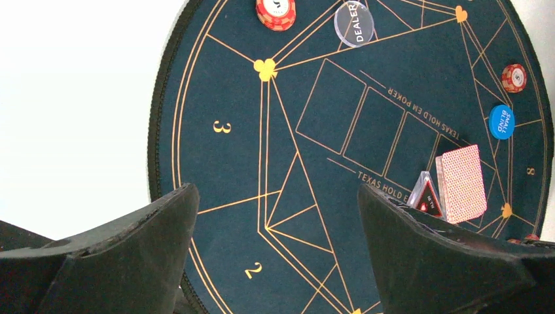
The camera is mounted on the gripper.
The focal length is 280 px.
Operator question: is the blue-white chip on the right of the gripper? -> Yes.
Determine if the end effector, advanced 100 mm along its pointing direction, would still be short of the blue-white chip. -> Yes.
